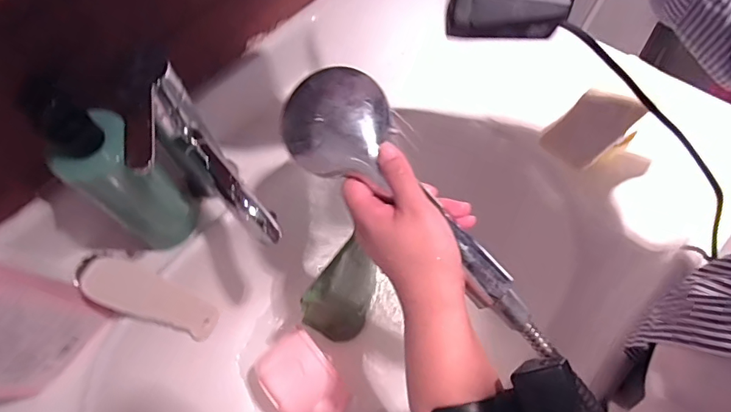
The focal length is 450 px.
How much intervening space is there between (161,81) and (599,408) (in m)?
0.407

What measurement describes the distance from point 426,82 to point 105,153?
0.340 m

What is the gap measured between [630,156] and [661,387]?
34.9 cm

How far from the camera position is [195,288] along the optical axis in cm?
48.3

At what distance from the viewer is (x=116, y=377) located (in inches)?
17.47

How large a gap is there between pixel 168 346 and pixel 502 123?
452 millimetres

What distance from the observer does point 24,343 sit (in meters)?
0.369

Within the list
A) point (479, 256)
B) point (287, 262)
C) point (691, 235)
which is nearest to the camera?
point (479, 256)

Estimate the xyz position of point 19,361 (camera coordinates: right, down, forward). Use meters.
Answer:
(-0.284, 0.128, 0.373)

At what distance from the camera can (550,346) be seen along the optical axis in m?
0.339

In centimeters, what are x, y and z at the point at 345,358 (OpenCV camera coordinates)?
(-2.4, 18.3, 54.6)

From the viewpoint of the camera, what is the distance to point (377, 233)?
0.306 m

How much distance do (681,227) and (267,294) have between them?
1.480 ft

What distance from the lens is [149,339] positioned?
0.483m

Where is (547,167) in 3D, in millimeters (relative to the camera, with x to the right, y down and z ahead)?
(205, -44, 513)

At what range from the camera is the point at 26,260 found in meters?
0.416

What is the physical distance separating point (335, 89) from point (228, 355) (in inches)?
13.99

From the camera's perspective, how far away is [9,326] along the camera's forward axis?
1.143 ft

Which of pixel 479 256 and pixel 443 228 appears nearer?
pixel 443 228

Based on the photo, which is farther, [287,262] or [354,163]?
[287,262]

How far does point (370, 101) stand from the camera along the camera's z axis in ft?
1.091

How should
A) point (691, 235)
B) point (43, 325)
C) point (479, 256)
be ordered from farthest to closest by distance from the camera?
point (691, 235) > point (43, 325) > point (479, 256)
